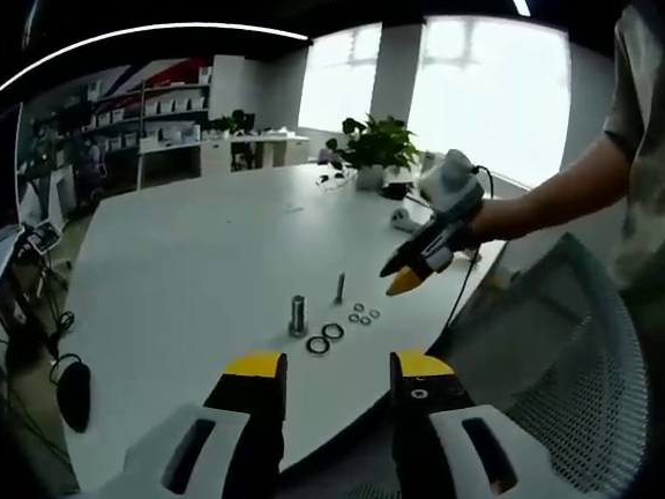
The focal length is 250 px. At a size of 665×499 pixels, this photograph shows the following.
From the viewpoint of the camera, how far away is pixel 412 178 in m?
1.346

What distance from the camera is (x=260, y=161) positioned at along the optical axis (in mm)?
3696

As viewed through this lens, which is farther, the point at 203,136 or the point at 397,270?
the point at 203,136

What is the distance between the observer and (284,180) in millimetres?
1098

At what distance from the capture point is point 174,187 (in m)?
0.908

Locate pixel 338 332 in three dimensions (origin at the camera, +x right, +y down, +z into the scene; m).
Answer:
(0.010, 0.130, 0.370)

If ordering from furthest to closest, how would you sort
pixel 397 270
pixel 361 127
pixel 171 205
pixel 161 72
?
1. pixel 161 72
2. pixel 361 127
3. pixel 171 205
4. pixel 397 270

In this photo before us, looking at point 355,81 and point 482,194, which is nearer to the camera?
point 482,194

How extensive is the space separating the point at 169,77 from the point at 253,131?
2.850m

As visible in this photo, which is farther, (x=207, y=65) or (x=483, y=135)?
(x=207, y=65)

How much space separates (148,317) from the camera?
320 mm

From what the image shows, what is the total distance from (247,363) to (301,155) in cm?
379.6

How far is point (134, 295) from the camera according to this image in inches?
13.84

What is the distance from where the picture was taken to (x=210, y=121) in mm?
2973

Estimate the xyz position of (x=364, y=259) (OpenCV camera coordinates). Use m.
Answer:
(0.075, 0.023, 0.572)

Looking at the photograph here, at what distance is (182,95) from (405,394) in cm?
619.7

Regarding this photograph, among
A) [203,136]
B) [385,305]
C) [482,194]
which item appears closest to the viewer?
[482,194]

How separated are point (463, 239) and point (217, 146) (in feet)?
10.537

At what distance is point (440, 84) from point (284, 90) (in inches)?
138.18

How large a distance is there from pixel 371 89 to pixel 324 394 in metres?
3.671

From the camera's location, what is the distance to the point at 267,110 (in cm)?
495.2

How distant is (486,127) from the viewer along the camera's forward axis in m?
1.954

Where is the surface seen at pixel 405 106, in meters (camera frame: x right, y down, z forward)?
(0.865, -1.679, 2.445)
